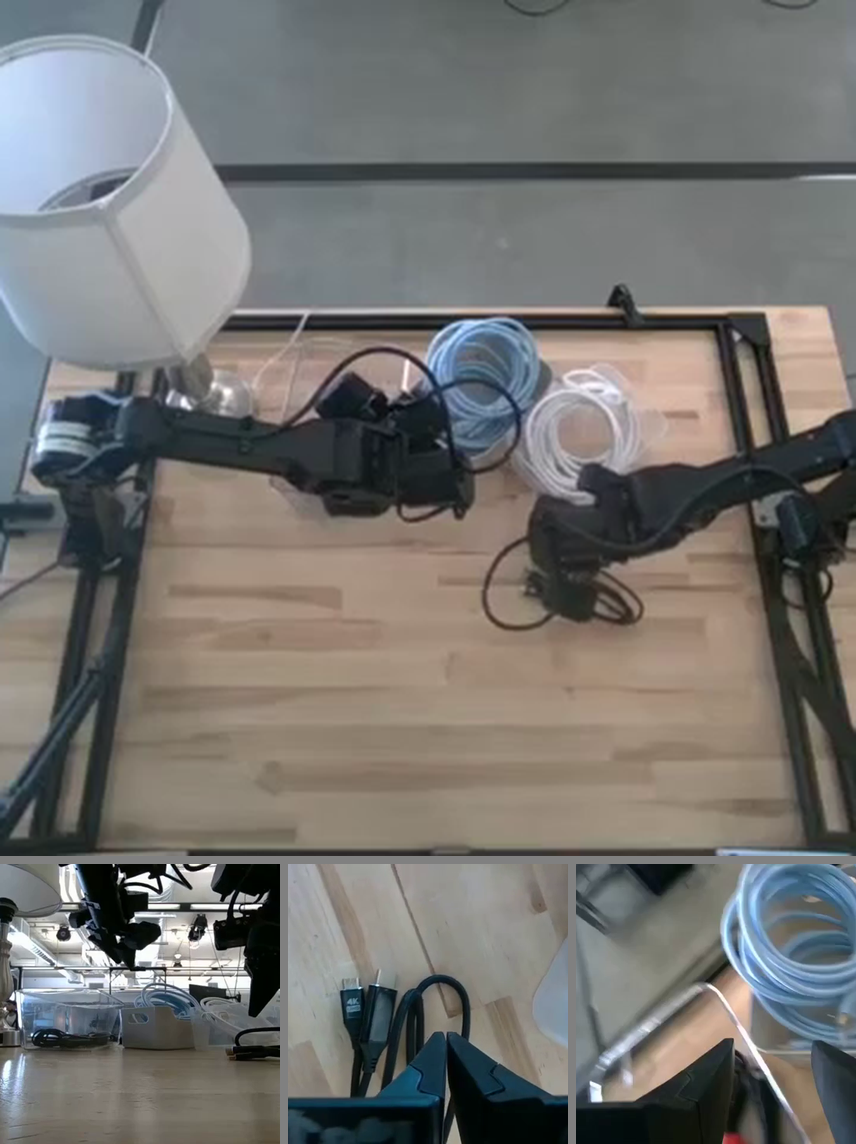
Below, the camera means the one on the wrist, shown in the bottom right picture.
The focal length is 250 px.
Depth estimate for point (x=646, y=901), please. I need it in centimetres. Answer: 258.1
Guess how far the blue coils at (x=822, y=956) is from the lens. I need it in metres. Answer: 0.264
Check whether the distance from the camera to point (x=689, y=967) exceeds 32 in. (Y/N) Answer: Y
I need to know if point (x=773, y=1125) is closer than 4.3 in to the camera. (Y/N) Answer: N
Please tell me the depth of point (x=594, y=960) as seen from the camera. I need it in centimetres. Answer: 258.5
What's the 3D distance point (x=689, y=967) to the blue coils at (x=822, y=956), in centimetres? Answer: 162.4
